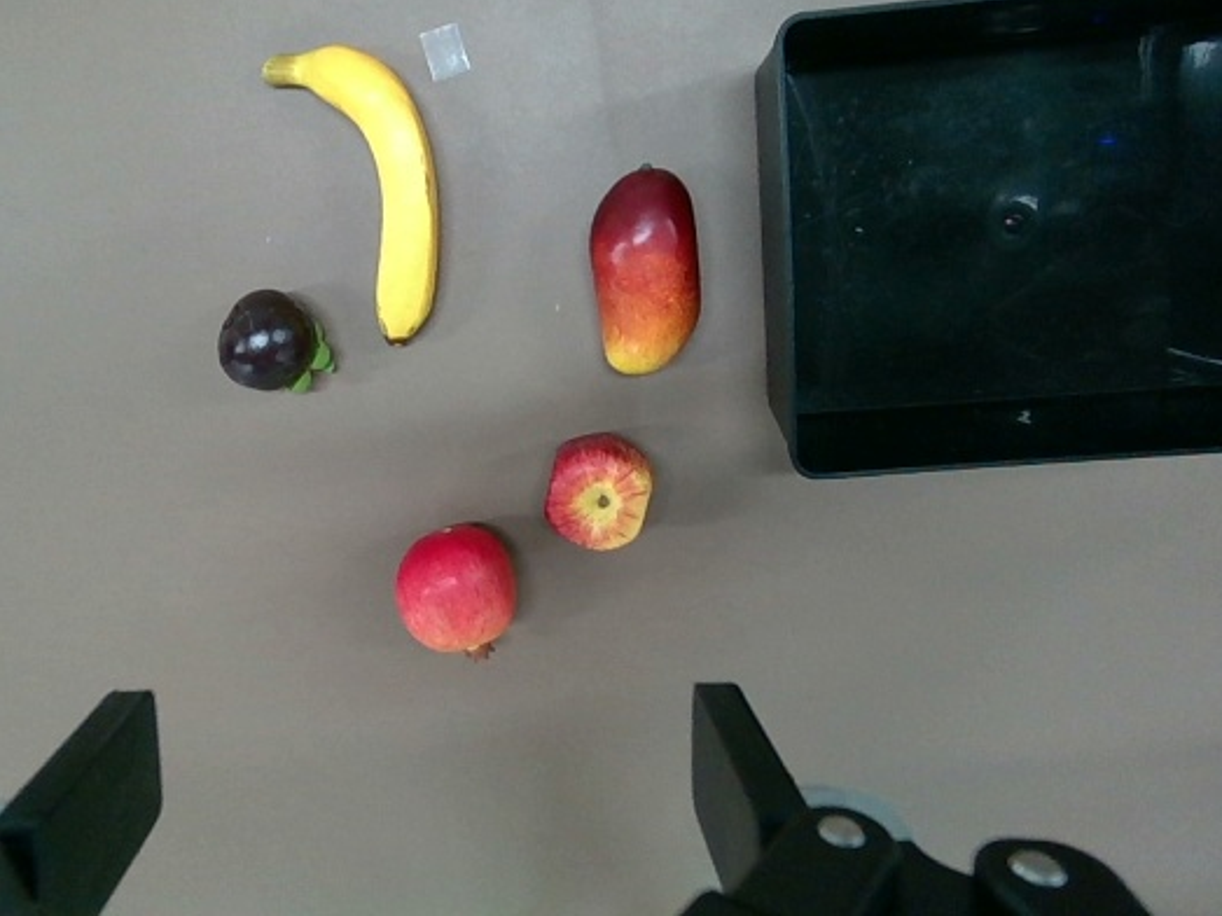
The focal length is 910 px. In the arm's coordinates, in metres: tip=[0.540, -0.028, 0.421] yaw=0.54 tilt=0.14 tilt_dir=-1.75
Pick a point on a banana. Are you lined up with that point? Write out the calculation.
Banana: pixel (344, 75)
Spot straight below the gripper: (535, 331)
Gap right in the image ≈ -0.109 m
Gap up in the image ≈ 0.159 m
Image right, in the arm's axes = (cos(yaw), sin(yaw)) = (cos(0.54), sin(0.54)) = (0.858, 0.514)
Image up, in the arm's axes = (-sin(yaw), cos(yaw)) = (-0.514, 0.858)
Move = gap right × image right + gap up × image up = -0.109 × (0.858, 0.514) + 0.159 × (-0.514, 0.858) = (-0.175, 0.080) m
Goal = tip + move = (0.540, -0.028) + (-0.175, 0.080) = (0.365, 0.052) m
Length of the move = √((-0.175)² + 0.080²) = 0.192 m
Lined up (within 0.02 m)? 0.192 ≥ 0.02, so no
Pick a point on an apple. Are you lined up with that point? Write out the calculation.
Apple: pixel (599, 496)
Spot straight below the gripper: (535, 331)
Gap right in the image ≈ 0.040 m
Gap up in the image ≈ -0.089 m
Image right, in the arm's axes = (cos(yaw), sin(yaw)) = (cos(0.54), sin(0.54)) = (0.858, 0.514)
Image up, in the arm's axes = (-sin(yaw), cos(yaw)) = (-0.514, 0.858)
Move = gap right × image right + gap up × image up = 0.040 × (0.858, 0.514) + (-0.089) × (-0.514, 0.858) = (0.080, -0.056) m
Goal = tip + move = (0.540, -0.028) + (0.080, -0.056) = (0.620, -0.084) m
Length of the move = √(0.080² + (-0.056)²) = 0.098 m
Lined up (within 0.02 m)? 0.098 ≥ 0.02, so no
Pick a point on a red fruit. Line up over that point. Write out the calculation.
Red fruit: pixel (459, 587)
Spot straight below the gripper: (535, 331)
Gap right in the image ≈ -0.045 m
Gap up in the image ≈ -0.148 m
Image right, in the arm's axes = (cos(yaw), sin(yaw)) = (cos(0.54), sin(0.54)) = (0.858, 0.514)
Image up, in the arm's axes = (-sin(yaw), cos(yaw)) = (-0.514, 0.858)
Move = gap right × image right + gap up × image up = -0.045 × (0.858, 0.514) + (-0.148) × (-0.514, 0.858) = (0.037, -0.150) m
Goal = tip + move = (0.540, -0.028) + (0.037, -0.150) = (0.577, -0.178) m
Length of the move = √(0.037² + (-0.150)²) = 0.154 m
Lined up already (within 0.02 m)? 0.154 ≥ 0.02, so no
